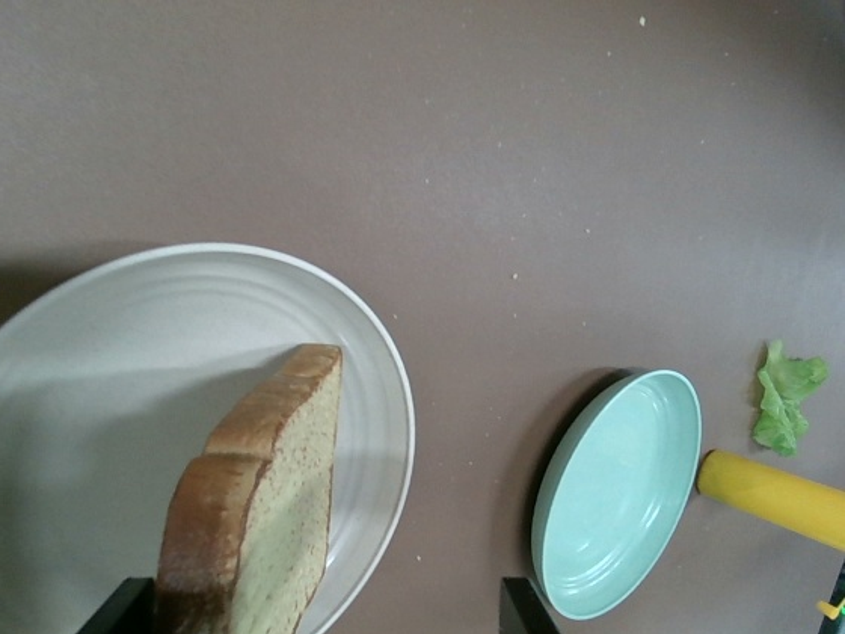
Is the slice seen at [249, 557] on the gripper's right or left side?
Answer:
Left.
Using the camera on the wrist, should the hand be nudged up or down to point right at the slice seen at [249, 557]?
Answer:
Up.
